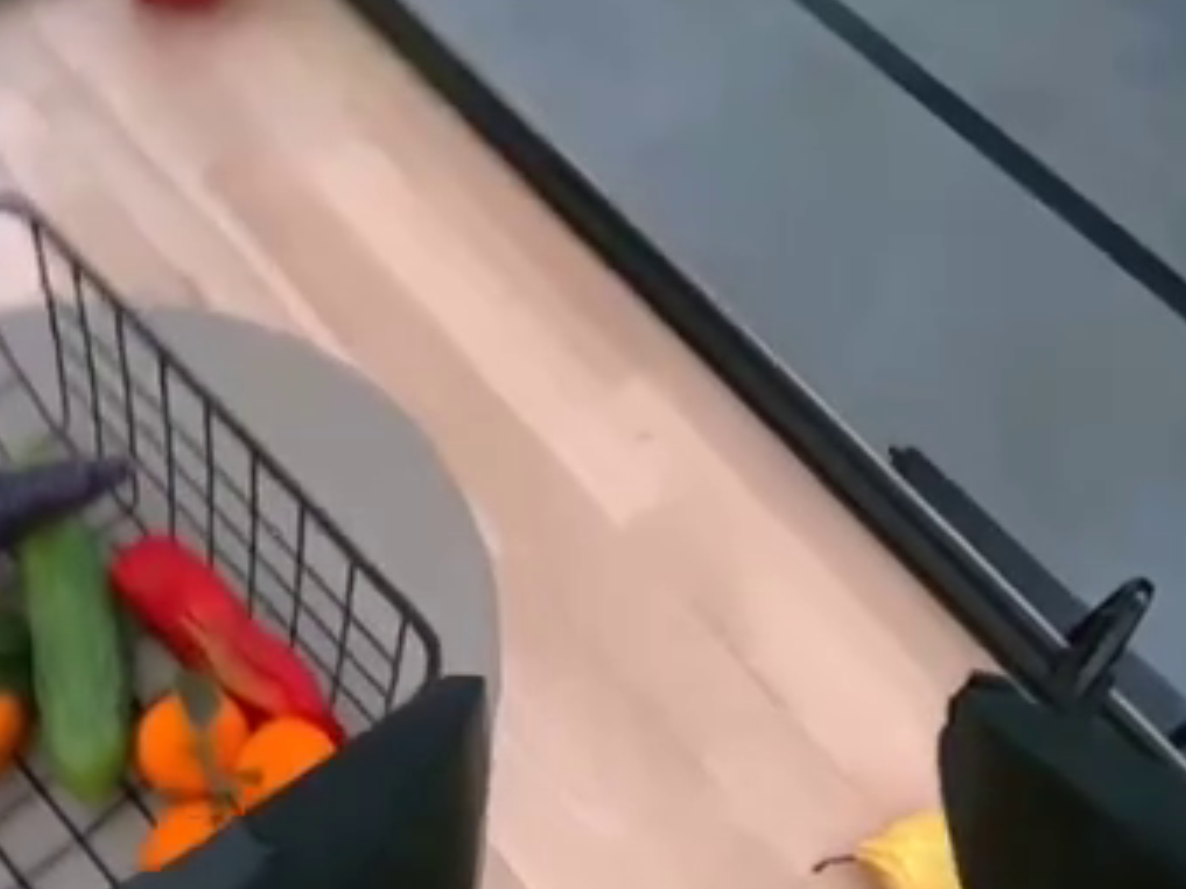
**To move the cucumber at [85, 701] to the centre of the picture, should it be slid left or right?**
right

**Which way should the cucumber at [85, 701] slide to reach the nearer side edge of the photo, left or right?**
left

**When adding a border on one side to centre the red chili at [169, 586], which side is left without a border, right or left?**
right

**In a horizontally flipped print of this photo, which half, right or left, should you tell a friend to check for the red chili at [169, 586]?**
right

